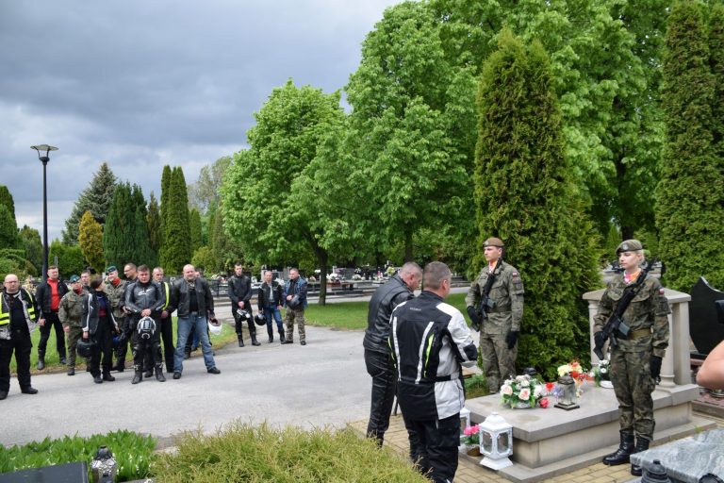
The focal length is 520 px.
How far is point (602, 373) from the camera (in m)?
6.809
